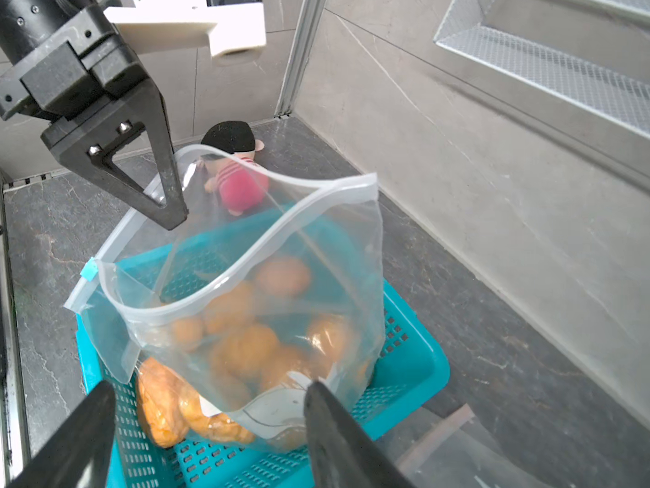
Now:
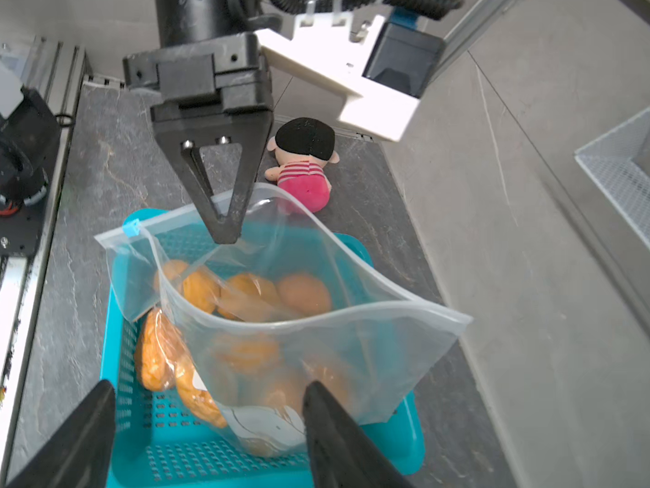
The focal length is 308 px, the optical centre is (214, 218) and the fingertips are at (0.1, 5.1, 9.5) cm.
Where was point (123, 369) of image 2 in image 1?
[131, 439]
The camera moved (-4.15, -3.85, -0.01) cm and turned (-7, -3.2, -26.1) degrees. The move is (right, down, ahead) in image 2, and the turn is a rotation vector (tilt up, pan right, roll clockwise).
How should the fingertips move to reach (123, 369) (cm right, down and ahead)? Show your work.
Match in image 1: (131, 439)
Lens distortion: small, but non-square pixels can throw off triangulation
Depth by eye ≈ 30.4 cm
Right of the camera ≈ -9.0 cm
Down from the camera ≈ 13.9 cm
From the fingertips = (right, down, depth) - fingertips = (-9.0, 13.9, 30.4) - (0.1, 5.1, 9.5) = (-9.1, 8.8, 20.9) cm
Would the fingertips close on that exact spot? no
